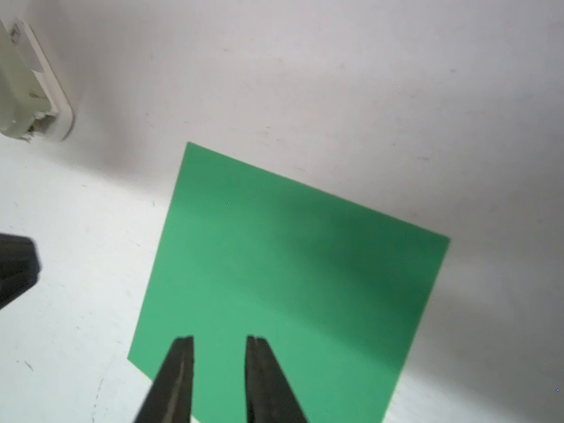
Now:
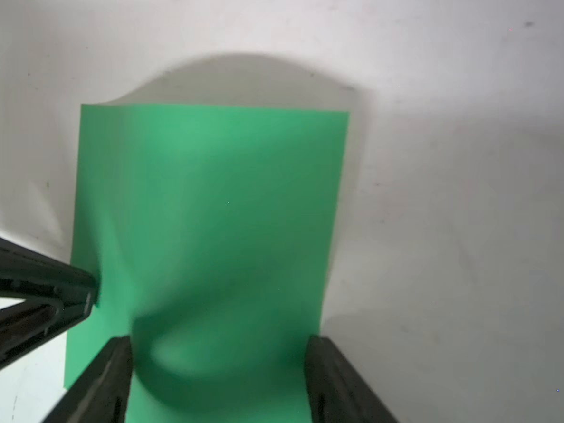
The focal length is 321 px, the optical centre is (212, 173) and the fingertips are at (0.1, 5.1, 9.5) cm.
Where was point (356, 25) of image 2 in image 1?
[432, 111]
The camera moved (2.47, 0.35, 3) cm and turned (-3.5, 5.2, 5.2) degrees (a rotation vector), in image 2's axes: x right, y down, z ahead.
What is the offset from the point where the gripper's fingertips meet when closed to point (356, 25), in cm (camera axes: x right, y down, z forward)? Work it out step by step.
Match in image 1: (432, 111)
Lens distortion: small, but non-square pixels can throw off triangulation
Depth ≈ 8.5 cm
Right of the camera ≈ 3.8 cm
Down from the camera ≈ -3.6 cm
From the fingertips = (right, down, depth) - fingertips = (3.8, -3.6, 8.5) - (0.1, 5.1, 9.5) = (3.7, -8.7, -1.0) cm
Between the fingers? no
